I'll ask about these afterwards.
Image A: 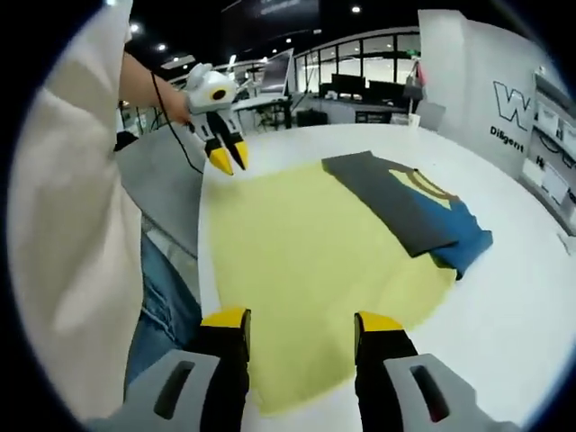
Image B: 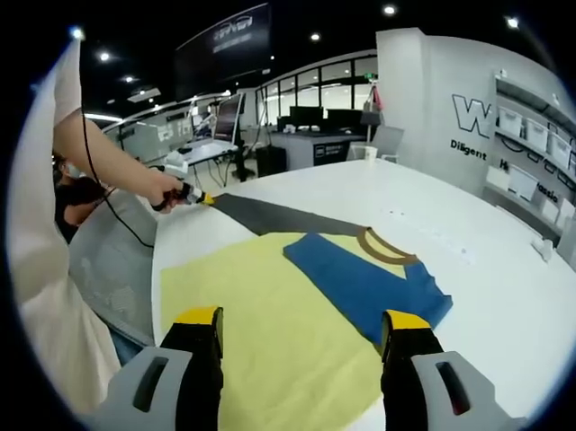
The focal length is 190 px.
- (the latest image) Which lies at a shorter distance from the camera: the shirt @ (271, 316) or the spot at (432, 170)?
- Of the spot at (432, 170) and the shirt @ (271, 316), the one nearer the lens is the shirt @ (271, 316).
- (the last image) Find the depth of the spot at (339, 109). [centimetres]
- Relative to the camera, the spot at (339, 109) sits at a depth of 321.0 centimetres.
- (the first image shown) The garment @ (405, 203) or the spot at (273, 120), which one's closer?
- In the depth comparison of the spot at (273, 120) and the garment @ (405, 203), the closer one is the garment @ (405, 203).
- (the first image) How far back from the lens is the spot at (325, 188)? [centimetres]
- The spot at (325, 188) appears at a camera distance of 32.4 centimetres.
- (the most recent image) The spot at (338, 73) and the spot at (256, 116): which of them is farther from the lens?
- Of the two, the spot at (338, 73) and the spot at (256, 116), the farther is the spot at (256, 116).
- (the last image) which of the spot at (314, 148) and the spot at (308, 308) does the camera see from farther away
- Depth comparison of the spot at (314, 148) and the spot at (308, 308): the farther is the spot at (314, 148).
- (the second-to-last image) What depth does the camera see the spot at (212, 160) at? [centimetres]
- Seen from the camera, the spot at (212, 160) lies at a depth of 26.6 centimetres.
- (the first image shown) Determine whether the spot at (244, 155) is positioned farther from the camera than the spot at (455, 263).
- Yes
